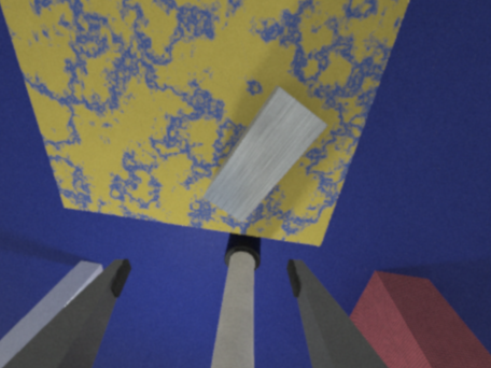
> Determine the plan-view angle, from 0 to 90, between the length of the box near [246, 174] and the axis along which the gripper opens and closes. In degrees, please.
57 deg
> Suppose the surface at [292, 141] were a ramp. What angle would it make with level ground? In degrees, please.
0 deg
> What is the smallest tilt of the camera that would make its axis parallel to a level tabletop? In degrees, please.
66 deg
